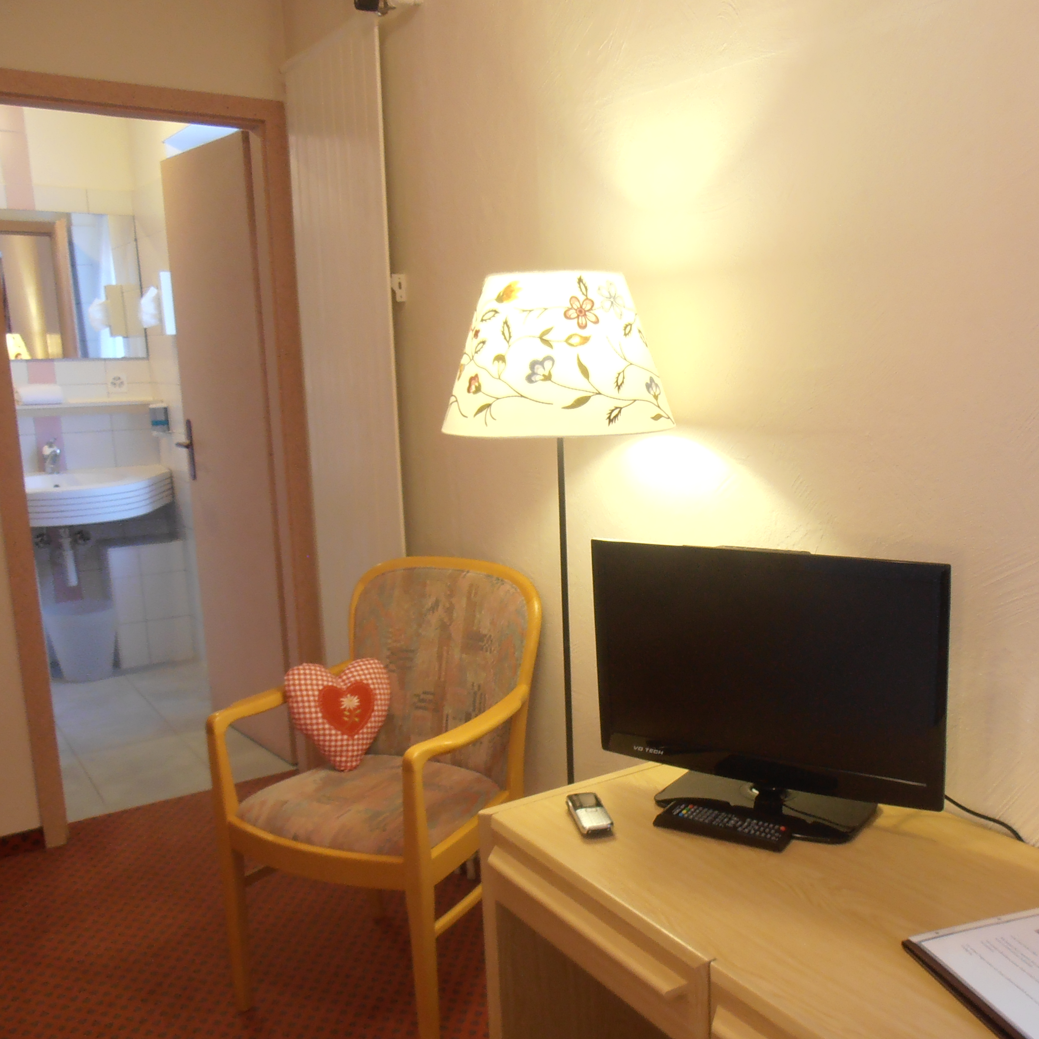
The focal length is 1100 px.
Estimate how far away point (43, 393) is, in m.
4.607
